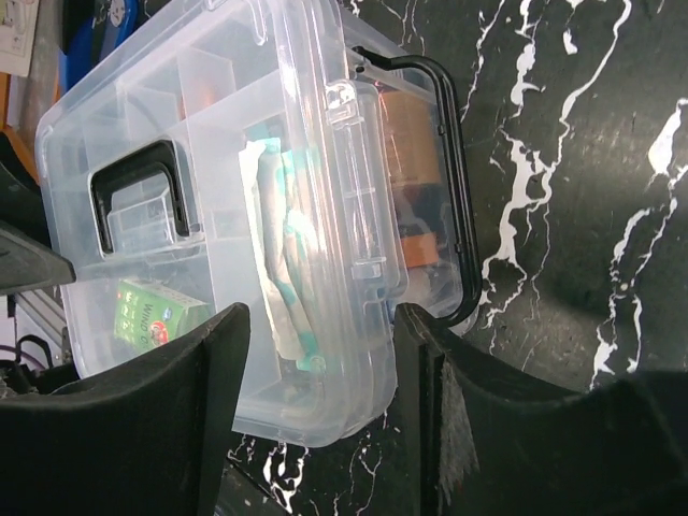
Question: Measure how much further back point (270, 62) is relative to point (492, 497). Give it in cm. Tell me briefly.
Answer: Relative to point (492, 497), point (270, 62) is further back by 7.4 cm.

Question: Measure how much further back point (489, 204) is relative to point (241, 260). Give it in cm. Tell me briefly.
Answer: Relative to point (241, 260), point (489, 204) is further back by 7.2 cm.

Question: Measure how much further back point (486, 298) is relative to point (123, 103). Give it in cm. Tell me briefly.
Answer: Relative to point (123, 103), point (486, 298) is further back by 4.8 cm.

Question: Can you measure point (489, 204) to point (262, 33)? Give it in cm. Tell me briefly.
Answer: Point (262, 33) lies at a distance from point (489, 204) of about 14.6 cm.

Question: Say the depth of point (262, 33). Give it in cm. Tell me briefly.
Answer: In camera coordinates, point (262, 33) has a depth of 13.8 cm.

